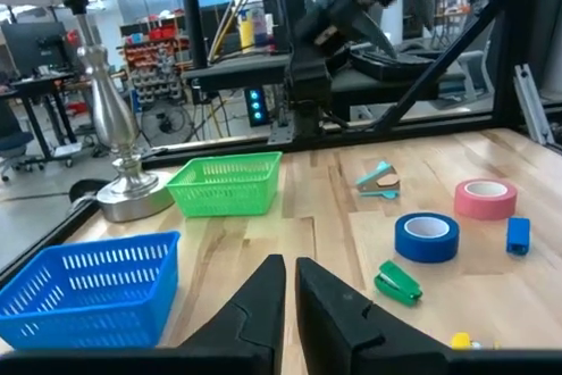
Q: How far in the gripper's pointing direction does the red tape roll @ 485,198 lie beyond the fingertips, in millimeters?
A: About 299 millimeters
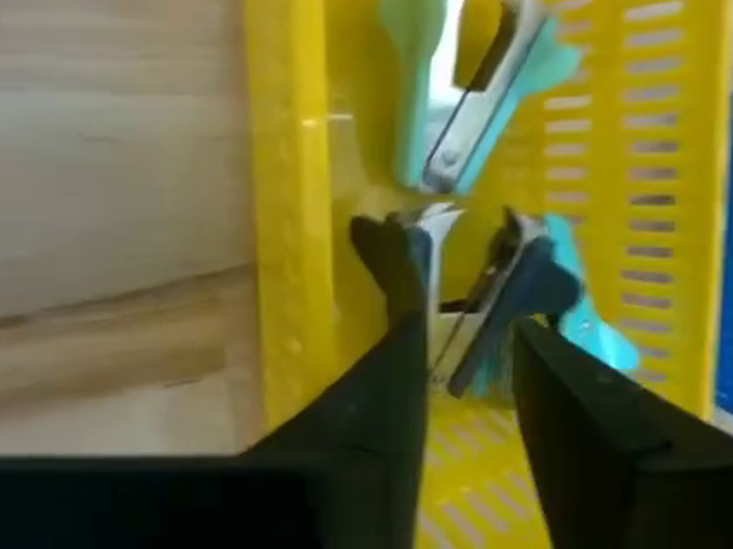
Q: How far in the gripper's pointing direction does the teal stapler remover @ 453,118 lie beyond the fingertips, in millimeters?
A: About 60 millimeters
